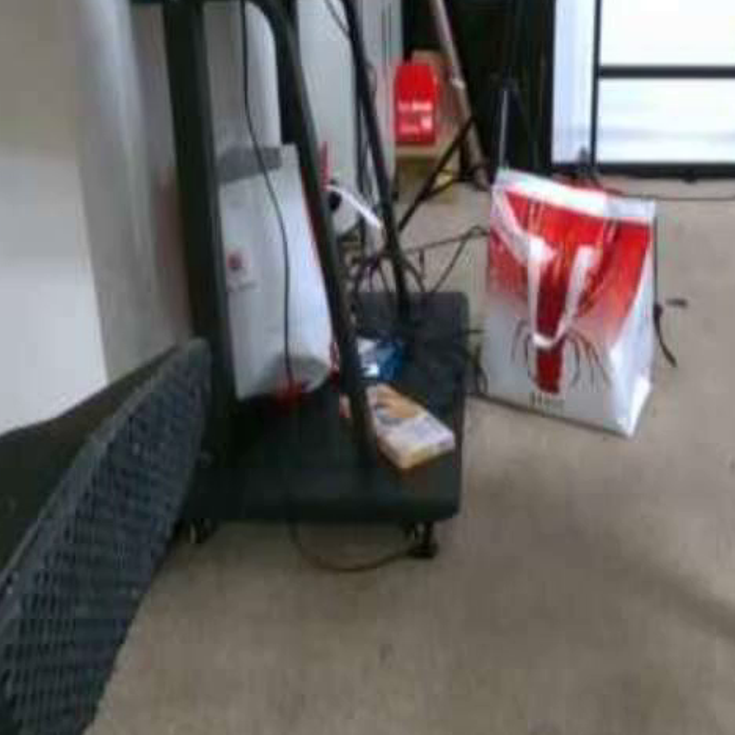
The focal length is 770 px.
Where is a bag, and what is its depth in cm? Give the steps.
Location: (570, 332)
Endpoints: (486, 297), (651, 308)
Size in pixels = √((651 − 486)² + (308 − 297)²) = 165 px
Actual size ≈ 28.9 cm
Distance = focal length × actual size ÷ size in pixels = 770 × 28.9 ÷ 165 = 134.9 cm
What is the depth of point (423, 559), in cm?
106.2
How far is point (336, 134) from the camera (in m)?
1.707
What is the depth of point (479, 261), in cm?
207.4
